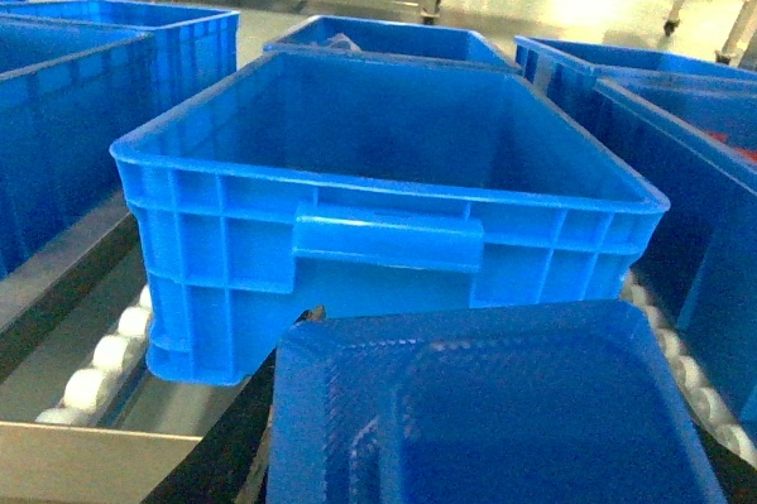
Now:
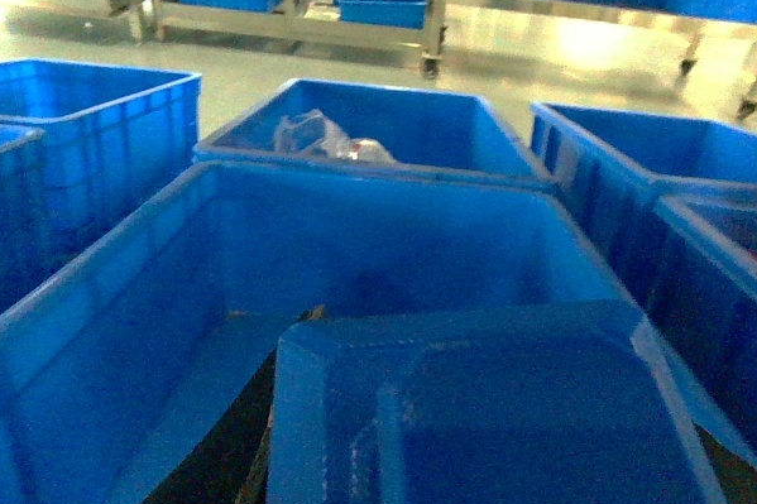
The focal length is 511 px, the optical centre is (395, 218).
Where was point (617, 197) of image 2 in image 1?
[571, 85]
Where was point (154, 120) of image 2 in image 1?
[210, 43]
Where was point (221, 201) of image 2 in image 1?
[285, 80]
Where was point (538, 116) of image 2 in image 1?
[520, 45]
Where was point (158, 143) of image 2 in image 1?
[211, 63]
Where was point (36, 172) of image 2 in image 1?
[147, 62]
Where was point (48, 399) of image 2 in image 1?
[221, 146]
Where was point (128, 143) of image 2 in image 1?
[193, 57]
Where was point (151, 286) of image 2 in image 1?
[254, 114]
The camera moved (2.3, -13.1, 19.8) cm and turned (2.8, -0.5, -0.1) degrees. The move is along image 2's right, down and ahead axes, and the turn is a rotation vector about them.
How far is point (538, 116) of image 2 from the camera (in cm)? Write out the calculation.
Match in image 1: (520, 45)
Lens distortion: small
Corrected for the turn = (520, 45) rotated by (-2.8, 0.5, 0.1) degrees = (523, 72)
Shift in y = 72 - 116 = -44 px
Pixels from centre = 72 - 218 = -146 px
Depth = (focal length × move down - pixels from centre × move ahead) / shift = (511 × (-13.1) - (-146) × 19.8) / (-44) = (-6694.1 - (-2890.8)) / (-44) = -3803.3 / (-44) = 86.4 cm
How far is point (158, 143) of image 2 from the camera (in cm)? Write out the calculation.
Match in image 1: (211, 63)
Lens distortion: small
Corrected for the turn = (211, 63) rotated by (-2.8, 0.5, 0.1) degrees = (219, 90)
Shift in x = 219 - 158 = 61 px
Pixels from centre = 219 - 395 = -176 px
Depth = (focal length × move right - pixels from centre × move ahead) / shift = (511 × 2.3 - (-176) × 19.8) / 61 = (1175.3 - (-3484.8)) / 61 = 4660.1 / 61 = 76.4 cm
